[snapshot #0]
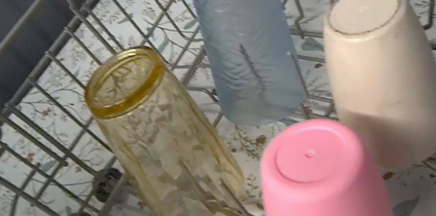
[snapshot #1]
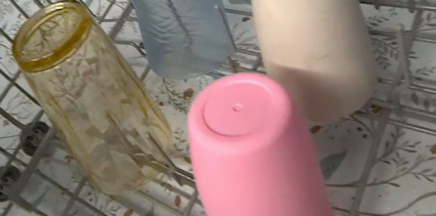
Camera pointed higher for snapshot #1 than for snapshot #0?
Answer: No.
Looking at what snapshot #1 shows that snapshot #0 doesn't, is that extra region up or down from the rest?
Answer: Down.
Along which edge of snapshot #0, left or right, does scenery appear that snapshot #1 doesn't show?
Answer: Left.
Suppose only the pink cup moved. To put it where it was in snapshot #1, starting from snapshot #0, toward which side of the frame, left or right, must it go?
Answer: Left.
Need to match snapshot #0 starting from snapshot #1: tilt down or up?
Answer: Up.
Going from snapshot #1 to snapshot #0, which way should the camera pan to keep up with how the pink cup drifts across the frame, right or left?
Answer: Right.
